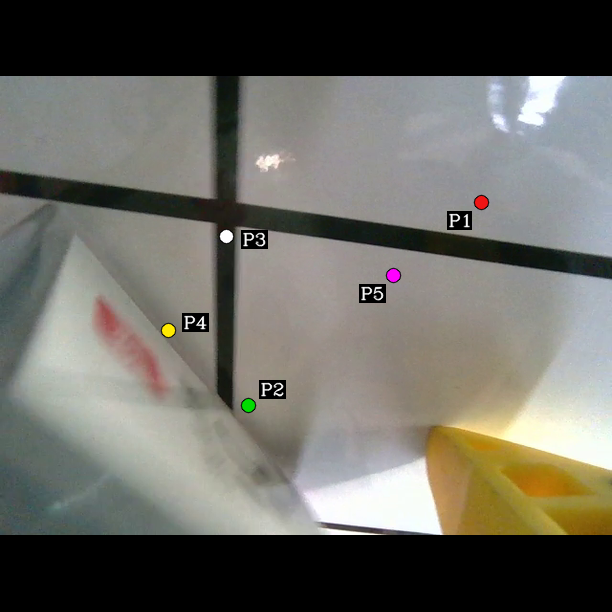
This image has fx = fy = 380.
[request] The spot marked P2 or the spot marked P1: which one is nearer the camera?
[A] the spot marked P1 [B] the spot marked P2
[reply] [A]
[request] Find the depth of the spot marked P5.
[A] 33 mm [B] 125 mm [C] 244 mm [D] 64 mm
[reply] [D]
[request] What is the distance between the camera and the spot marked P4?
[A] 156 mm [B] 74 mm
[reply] [B]
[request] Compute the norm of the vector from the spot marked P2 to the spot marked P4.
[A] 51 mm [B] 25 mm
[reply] [B]
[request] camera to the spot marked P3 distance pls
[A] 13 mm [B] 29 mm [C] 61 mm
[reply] [C]
